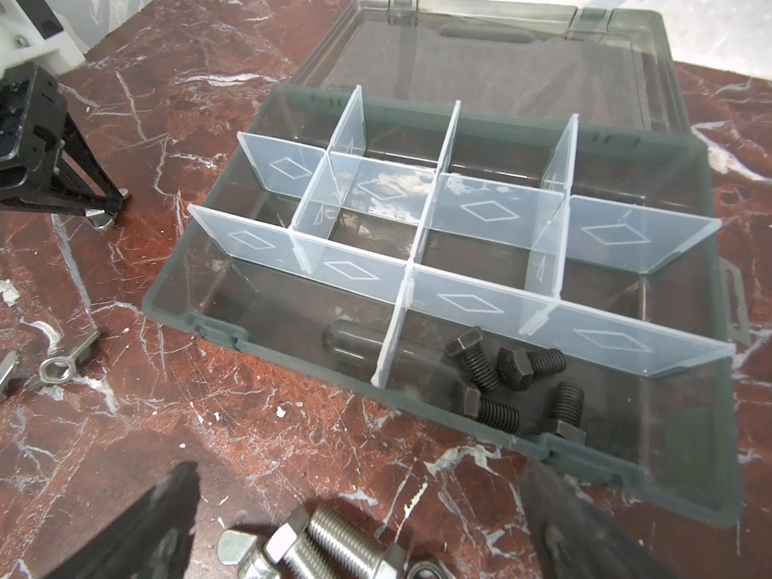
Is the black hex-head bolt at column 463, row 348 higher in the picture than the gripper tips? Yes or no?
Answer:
Yes.
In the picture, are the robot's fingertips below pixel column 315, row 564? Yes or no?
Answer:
No.
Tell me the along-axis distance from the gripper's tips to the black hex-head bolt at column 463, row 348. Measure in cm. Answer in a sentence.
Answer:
In the gripper's forward direction, the gap from the tips to the black hex-head bolt at column 463, row 348 measures 9.2 centimeters.
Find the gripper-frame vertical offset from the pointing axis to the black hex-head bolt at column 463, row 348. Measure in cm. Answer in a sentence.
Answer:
The TCP, moving up or down in the end effector's frame to center on the black hex-head bolt at column 463, row 348, needs to go 2.5 centimeters down.
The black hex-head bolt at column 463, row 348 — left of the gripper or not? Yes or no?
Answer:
no
